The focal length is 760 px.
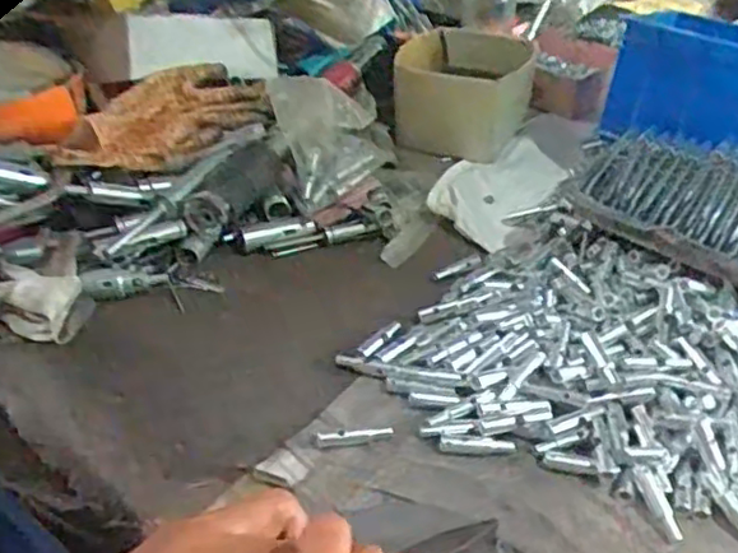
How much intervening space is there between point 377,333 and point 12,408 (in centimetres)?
25.7

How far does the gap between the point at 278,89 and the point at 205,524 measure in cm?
45.3

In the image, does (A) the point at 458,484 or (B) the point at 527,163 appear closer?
(A) the point at 458,484

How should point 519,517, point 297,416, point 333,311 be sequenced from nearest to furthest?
point 519,517 → point 297,416 → point 333,311

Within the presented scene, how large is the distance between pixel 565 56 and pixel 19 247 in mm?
755

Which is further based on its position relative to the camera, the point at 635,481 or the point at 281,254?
the point at 281,254

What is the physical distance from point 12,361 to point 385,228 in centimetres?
32.2

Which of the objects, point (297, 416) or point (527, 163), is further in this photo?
point (527, 163)

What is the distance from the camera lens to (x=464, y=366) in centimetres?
56.5

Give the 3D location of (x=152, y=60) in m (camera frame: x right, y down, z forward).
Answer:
(-0.206, -0.206, 0.742)

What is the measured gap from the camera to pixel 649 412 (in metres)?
0.523

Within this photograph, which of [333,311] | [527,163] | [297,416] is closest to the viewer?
[297,416]

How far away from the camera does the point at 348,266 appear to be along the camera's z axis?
2.250 ft

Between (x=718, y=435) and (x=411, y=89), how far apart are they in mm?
456

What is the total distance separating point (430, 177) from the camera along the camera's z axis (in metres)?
0.800

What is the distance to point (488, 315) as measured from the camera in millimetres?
602

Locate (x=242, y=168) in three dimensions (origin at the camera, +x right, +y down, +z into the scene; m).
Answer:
(-0.111, -0.095, 0.686)

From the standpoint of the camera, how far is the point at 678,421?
51.1 cm

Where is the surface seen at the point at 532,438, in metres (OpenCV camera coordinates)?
(0.112, 0.111, 0.518)

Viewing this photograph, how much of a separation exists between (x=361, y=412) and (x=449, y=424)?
0.062m

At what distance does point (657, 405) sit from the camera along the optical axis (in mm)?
523

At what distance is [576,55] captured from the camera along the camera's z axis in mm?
1067

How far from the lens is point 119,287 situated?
2.026ft
